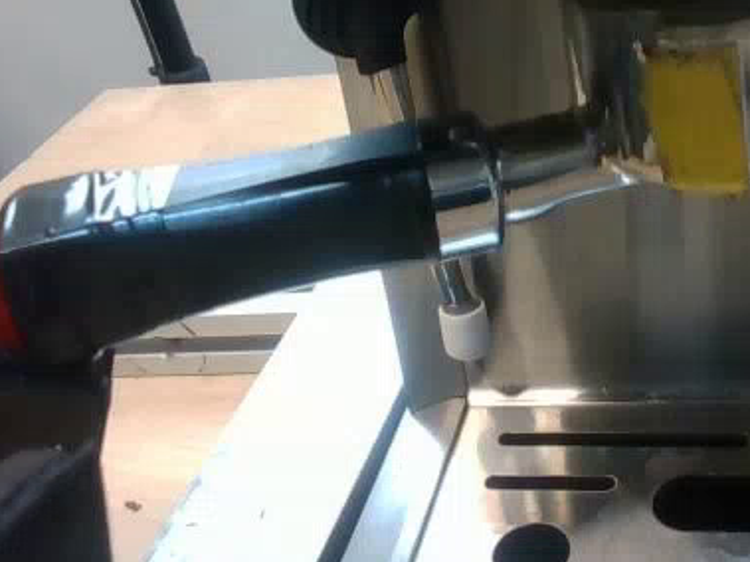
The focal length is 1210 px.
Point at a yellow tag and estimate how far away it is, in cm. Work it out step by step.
Pixel: (689, 88)
Edges: (651, 130), (741, 119)
Apparent size = √((741 - 651)² + (130 - 119)²) = 91 px
Actual size ≈ 1.6 cm
Distance from the camera = focal length × actual size / apparent size = 1210 × 1.6 / 91 = 21.3 cm
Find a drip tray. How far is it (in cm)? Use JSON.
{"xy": [610, 541], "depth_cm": 28.7}
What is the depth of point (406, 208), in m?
0.209
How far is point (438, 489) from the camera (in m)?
0.315
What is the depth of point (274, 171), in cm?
21.0
